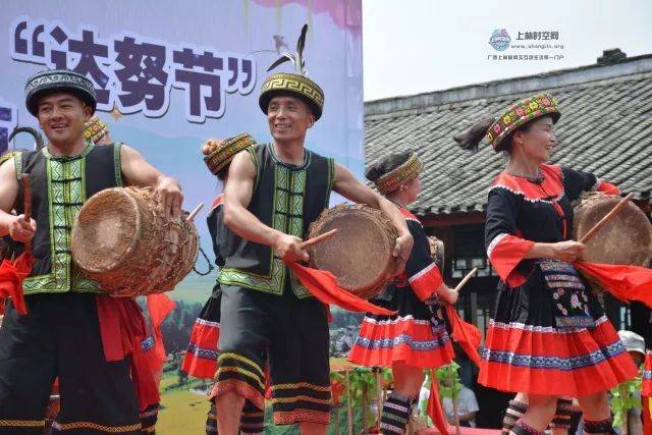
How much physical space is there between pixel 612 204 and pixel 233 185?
2.08 m

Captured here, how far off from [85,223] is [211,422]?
76.0 inches

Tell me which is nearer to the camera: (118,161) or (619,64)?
(118,161)

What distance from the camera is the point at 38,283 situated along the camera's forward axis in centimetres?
409

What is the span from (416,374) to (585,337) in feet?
4.59

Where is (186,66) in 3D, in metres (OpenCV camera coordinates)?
(-0.95, -1.03, 7.16)

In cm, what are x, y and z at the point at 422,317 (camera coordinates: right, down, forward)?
(59, 61, 639)

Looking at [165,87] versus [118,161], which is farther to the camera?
[165,87]

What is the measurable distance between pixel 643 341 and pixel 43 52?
535cm

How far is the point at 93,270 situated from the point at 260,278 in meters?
0.84

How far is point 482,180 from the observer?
39.5 ft

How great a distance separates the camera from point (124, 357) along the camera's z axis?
4.25 metres

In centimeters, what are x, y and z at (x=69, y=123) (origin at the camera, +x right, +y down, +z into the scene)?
(-102, -37, 417)

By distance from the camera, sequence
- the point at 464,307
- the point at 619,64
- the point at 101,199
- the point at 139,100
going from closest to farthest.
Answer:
1. the point at 101,199
2. the point at 139,100
3. the point at 464,307
4. the point at 619,64

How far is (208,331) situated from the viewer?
5.96m

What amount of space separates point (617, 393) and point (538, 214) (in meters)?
2.95

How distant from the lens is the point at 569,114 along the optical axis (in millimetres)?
14211

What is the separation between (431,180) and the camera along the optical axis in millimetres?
12633

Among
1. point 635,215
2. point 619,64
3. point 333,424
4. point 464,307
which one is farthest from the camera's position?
point 619,64

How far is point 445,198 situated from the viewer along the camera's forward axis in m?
11.5

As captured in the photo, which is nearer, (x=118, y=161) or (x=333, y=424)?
(x=118, y=161)

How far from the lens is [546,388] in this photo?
5059 mm

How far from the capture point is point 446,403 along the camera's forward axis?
9391 mm
